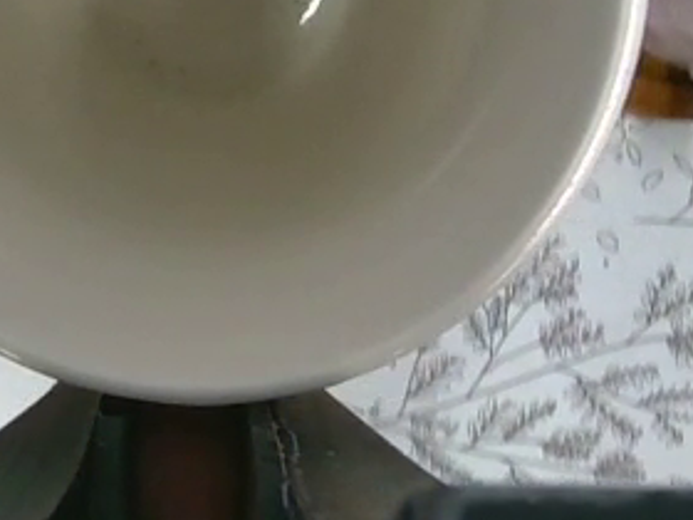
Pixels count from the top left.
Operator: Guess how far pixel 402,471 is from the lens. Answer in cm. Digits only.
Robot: 8.8
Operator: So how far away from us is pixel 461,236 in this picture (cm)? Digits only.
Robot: 9.3
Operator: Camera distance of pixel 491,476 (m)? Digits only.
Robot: 0.286
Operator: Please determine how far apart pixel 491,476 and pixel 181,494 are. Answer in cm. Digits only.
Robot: 19.0
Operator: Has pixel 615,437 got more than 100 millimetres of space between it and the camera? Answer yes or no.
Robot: Yes.
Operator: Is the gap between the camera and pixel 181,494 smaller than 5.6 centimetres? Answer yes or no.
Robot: No.
